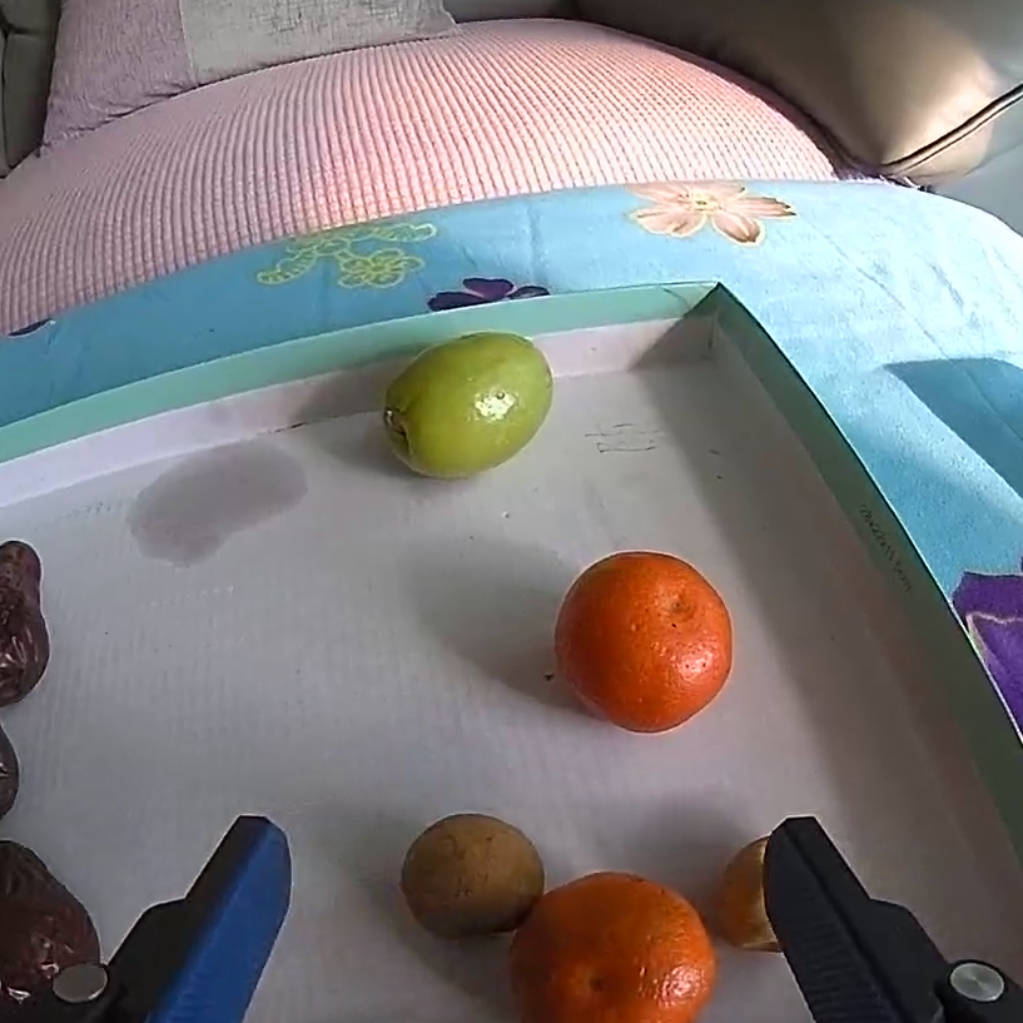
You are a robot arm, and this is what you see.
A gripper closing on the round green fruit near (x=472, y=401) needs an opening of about 4.8 cm.
